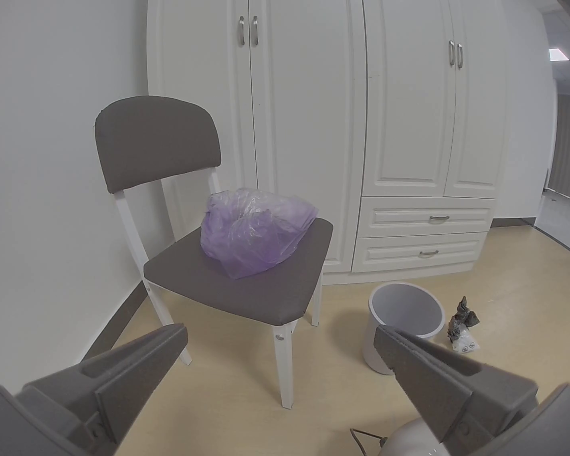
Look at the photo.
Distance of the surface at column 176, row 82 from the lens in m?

about 0.593 metres

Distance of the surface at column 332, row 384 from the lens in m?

about 0.543 metres

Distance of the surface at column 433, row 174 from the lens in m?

about 0.734 metres

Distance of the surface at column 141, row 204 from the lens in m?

about 0.870 metres

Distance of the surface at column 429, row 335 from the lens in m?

about 0.424 metres

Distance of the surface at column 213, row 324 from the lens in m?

about 0.773 metres

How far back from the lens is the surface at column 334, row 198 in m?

about 0.786 metres

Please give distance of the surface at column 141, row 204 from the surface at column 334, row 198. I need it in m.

about 0.887 metres

